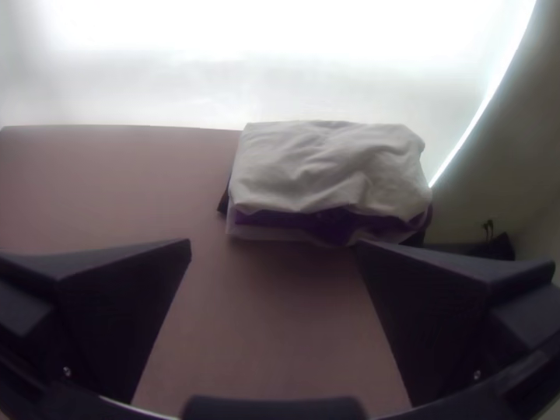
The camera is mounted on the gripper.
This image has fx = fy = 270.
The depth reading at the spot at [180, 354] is 309 mm.
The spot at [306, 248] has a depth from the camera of 413 mm.
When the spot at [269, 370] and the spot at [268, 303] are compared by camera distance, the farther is the spot at [268, 303].
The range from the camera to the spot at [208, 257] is 391 mm.
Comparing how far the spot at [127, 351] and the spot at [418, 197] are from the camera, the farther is the spot at [418, 197].
